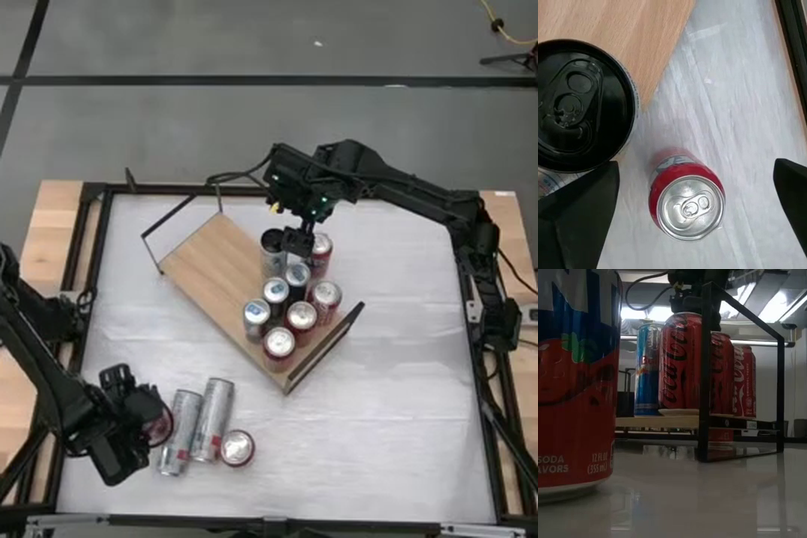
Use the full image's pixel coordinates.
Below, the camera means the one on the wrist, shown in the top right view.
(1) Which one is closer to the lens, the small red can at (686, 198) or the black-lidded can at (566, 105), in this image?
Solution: The black-lidded can, I think.
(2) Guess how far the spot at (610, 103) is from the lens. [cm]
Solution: The camera is 10 cm from the spot at (610, 103).
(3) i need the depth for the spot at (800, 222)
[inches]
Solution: I'd say 4 in.
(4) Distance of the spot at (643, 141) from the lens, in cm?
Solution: It's roughly 31 cm from the lens.
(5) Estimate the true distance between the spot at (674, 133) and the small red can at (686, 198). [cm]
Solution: They're about 13 cm apart.
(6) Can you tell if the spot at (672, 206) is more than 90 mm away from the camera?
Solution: yes
